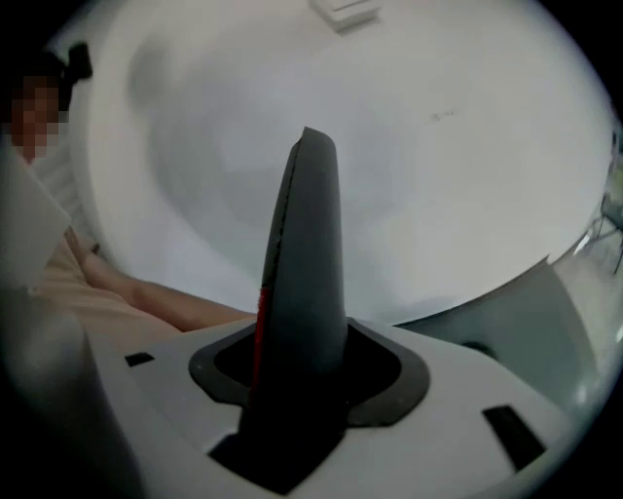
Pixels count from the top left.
nearer of point column 283, row 163 and point column 351, row 244 = point column 283, row 163
point column 409, row 186 depth value = 284 millimetres
camera depth of point column 255, row 188 = 333 millimetres
